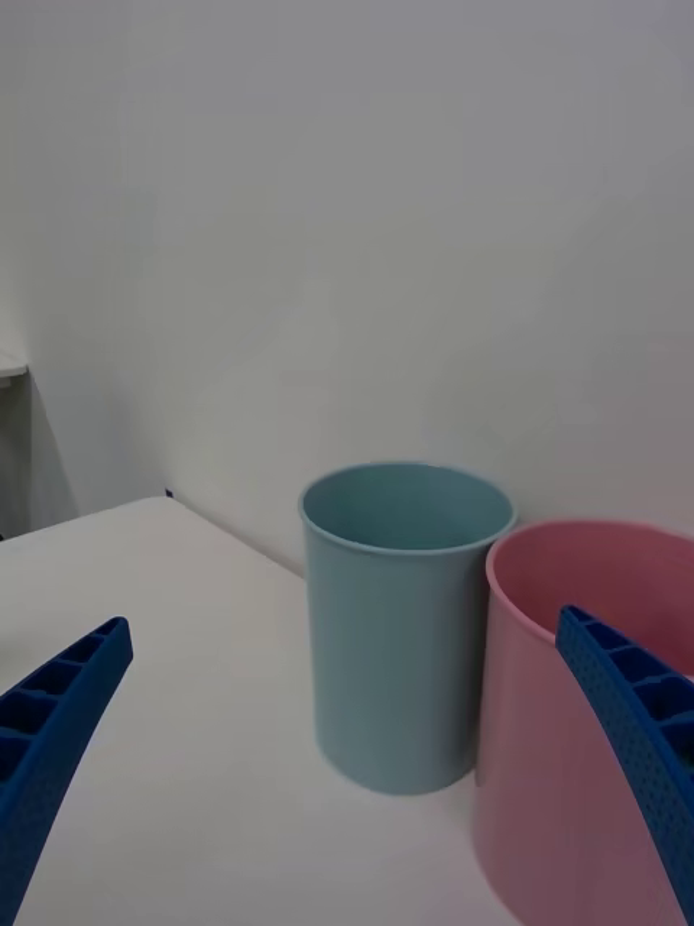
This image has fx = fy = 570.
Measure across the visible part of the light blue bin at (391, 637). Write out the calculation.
Actual span ≈ 26.6 cm
Edge pixels: (407, 463), (407, 795)
Span in pixels = 795 − 463 = 332 px
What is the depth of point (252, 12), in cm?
54.3
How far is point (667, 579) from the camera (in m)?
0.375
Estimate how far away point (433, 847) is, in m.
0.402
